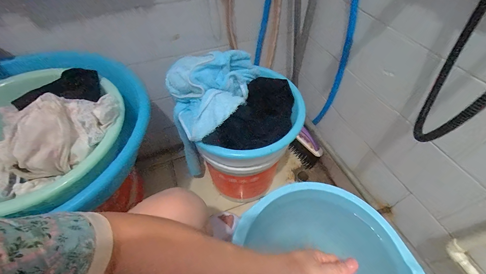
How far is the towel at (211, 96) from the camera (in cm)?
55.3
